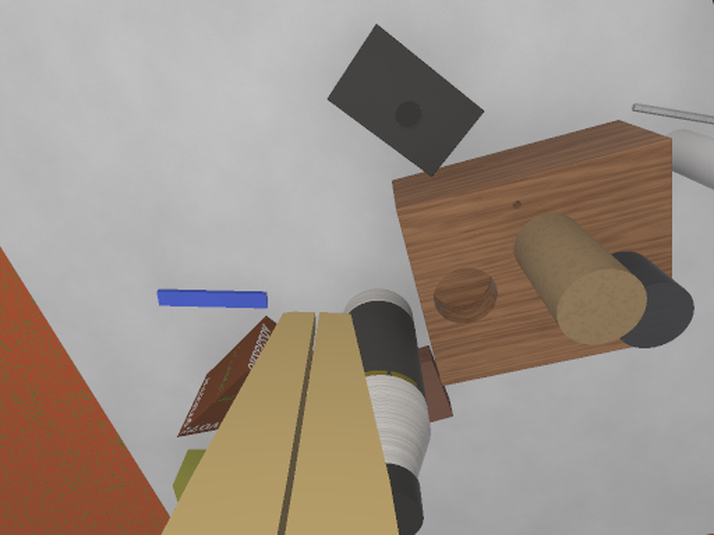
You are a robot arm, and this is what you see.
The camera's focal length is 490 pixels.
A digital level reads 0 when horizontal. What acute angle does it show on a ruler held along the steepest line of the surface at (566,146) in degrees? 90
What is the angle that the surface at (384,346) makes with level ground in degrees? 90
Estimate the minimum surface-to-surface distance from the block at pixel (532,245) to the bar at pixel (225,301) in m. 0.09
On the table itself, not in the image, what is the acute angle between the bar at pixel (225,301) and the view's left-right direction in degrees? 1
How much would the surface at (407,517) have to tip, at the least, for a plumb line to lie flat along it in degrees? 90
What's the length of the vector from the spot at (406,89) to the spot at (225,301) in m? 0.17
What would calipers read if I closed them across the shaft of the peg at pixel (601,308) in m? 0.03
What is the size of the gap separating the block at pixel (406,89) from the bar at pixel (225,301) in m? 0.12
